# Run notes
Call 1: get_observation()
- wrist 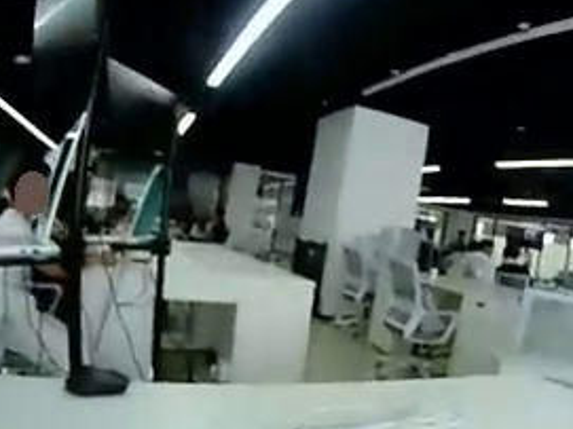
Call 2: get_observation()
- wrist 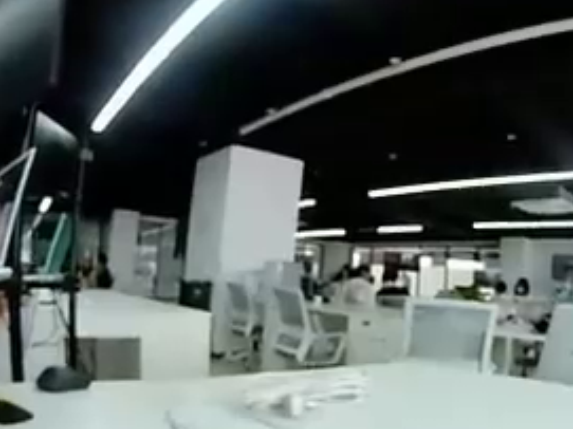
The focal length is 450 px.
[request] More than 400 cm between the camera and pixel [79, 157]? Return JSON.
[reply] {"estimate": false}
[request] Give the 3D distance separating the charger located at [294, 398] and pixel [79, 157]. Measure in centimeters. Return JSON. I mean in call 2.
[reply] {"estimate_cm": 157}
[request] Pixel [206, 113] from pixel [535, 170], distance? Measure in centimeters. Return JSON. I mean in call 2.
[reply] {"estimate_cm": 337}
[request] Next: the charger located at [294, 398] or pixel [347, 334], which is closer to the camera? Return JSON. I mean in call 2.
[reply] {"estimate": "charger located at [294, 398]"}
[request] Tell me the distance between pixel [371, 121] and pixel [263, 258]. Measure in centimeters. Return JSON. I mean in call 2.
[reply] {"estimate_cm": 180}
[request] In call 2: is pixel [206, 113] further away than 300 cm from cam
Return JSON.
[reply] {"estimate": true}
